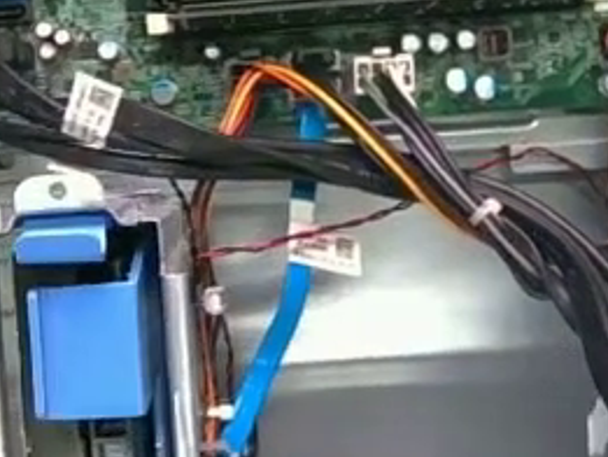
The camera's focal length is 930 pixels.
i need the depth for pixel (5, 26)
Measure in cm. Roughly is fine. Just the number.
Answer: 30
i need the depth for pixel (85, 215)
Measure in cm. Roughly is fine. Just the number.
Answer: 18
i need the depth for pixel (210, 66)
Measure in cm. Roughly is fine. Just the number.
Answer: 31
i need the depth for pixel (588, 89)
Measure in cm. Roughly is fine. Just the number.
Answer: 32
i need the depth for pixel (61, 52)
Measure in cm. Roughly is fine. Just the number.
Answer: 30
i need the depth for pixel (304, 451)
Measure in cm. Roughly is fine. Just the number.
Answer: 34
